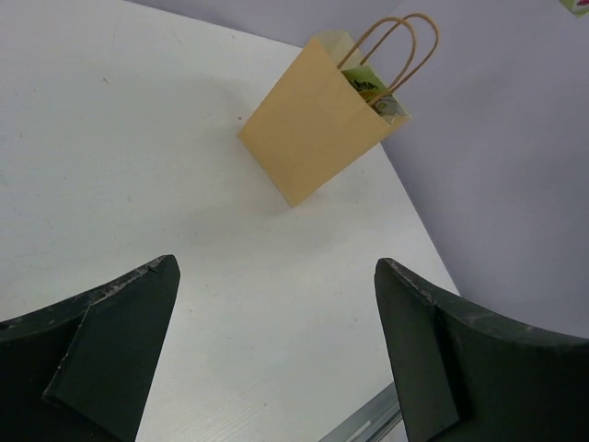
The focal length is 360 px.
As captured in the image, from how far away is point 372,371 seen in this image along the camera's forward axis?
1.759 ft

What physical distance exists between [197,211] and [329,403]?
0.31 meters

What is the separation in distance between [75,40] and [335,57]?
0.36 meters

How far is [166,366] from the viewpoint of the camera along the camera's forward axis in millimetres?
375

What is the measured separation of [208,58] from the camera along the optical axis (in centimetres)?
62.4

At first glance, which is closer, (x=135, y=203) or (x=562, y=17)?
(x=135, y=203)

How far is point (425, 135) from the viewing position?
2.725 ft

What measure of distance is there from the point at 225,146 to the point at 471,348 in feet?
1.73

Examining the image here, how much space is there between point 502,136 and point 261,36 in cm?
53.6

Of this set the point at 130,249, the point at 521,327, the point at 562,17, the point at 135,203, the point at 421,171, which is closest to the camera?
the point at 521,327

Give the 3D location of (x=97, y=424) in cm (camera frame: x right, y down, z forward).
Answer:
(-4.8, 5.0, 8.9)

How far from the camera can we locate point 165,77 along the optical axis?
0.55m

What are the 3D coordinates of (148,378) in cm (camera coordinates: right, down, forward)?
(-4.7, 5.2, 12.2)

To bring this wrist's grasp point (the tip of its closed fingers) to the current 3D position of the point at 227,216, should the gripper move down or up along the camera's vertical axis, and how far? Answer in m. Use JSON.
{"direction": "up", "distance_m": 0.027}

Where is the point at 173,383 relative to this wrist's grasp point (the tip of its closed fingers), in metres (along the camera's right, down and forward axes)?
(-0.113, 0.148, 0.223)

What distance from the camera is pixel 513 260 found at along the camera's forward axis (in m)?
0.74

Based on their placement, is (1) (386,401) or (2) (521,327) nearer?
(2) (521,327)

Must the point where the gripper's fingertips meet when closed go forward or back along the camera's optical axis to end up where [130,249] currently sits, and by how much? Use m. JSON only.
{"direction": "forward", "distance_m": 0.256}

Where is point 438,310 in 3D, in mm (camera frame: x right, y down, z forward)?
(37, 21, 88)

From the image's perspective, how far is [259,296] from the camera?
1.567ft

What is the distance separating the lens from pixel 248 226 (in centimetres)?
51.8

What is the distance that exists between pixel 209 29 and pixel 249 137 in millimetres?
258

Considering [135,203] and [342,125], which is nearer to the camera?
[135,203]

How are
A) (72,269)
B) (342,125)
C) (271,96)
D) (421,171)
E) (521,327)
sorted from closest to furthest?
1. (521,327)
2. (72,269)
3. (342,125)
4. (271,96)
5. (421,171)

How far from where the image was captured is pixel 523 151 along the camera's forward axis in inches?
27.47

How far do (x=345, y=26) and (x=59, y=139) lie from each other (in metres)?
0.68

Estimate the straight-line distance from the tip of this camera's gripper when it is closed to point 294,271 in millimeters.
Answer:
387
